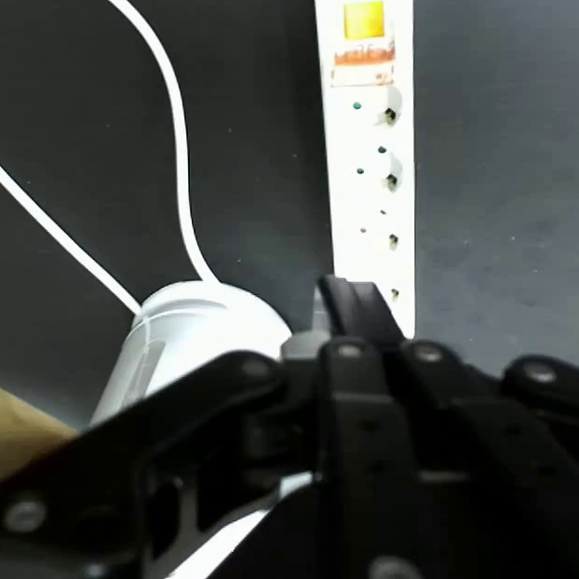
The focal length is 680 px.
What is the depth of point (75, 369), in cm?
60.3
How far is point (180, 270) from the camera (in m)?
0.519
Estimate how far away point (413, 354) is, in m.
0.127
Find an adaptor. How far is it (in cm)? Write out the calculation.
Location: (370, 132)
Endpoints: (324, 123), (414, 122)
Apparent span = sqrt((414 - 324)^2 + (123 - 122)^2) = 90 px
True span: about 5.1 cm
Depth = focal length * true span / apparent span = 680 * 5.1 / 90 = 38.5 cm
